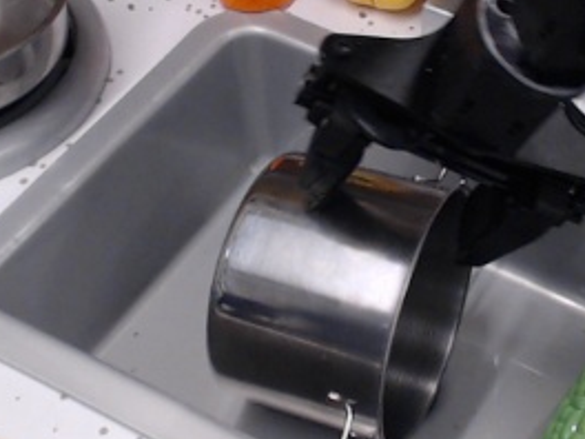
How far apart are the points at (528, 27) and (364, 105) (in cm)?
6.7
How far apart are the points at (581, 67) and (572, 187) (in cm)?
6.6
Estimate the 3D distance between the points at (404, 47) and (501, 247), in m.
0.078
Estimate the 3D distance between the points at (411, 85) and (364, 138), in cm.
2.2
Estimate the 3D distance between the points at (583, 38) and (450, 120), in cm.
6.0
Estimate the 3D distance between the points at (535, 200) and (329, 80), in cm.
7.5
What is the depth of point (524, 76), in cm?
35.8
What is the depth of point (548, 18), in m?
0.352
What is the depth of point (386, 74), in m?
0.399
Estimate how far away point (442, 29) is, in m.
0.416
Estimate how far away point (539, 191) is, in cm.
41.9
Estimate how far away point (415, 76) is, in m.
0.403
